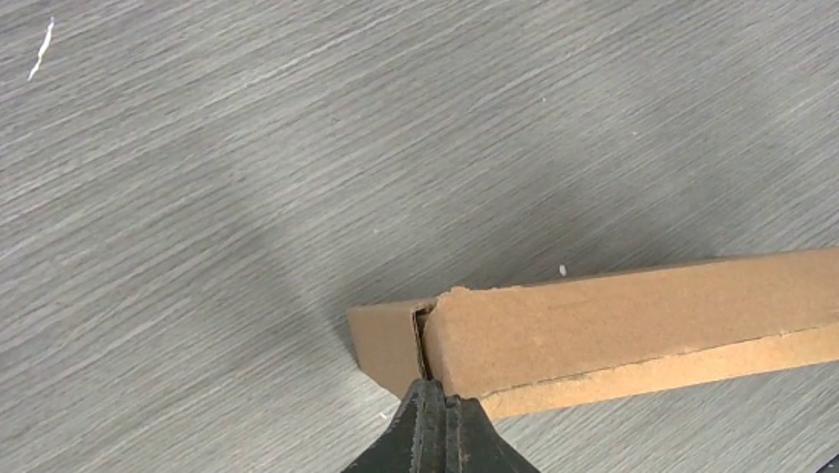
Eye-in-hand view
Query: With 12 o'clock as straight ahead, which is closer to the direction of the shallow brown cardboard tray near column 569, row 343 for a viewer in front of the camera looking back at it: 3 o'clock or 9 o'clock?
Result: 9 o'clock
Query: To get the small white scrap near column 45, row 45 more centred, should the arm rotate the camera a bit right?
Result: No
